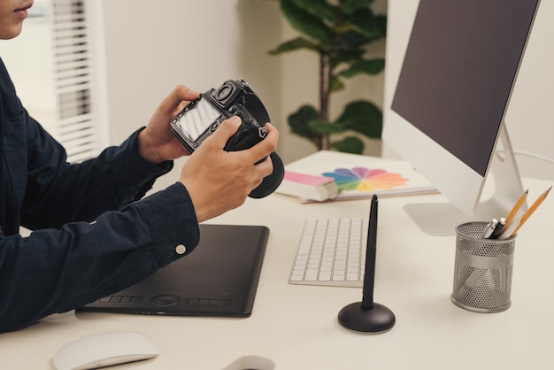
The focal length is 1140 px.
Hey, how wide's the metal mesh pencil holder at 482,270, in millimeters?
Around 75 millimeters, I'd say.
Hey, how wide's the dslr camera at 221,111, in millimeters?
Around 149 millimeters, I'd say.
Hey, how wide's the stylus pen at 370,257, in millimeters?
Around 11 millimeters, I'd say.
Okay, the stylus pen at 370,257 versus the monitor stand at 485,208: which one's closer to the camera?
That's the stylus pen.
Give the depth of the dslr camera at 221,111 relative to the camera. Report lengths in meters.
I'd estimate 1.482 meters.
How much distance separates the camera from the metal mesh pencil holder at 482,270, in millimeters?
1449 millimeters or so.
